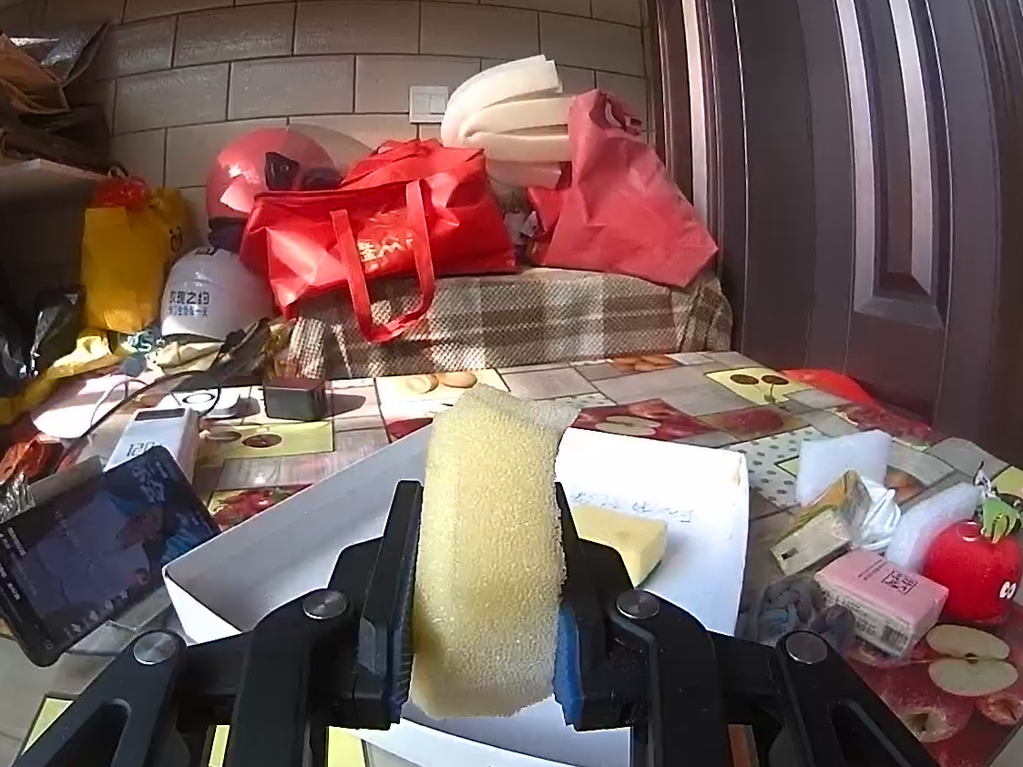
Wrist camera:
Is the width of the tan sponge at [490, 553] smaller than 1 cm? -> no
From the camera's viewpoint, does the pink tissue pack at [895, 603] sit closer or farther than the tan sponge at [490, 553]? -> farther
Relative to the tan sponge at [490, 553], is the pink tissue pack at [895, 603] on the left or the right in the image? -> right
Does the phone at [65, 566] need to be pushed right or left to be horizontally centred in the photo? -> right
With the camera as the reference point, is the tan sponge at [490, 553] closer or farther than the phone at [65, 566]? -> closer
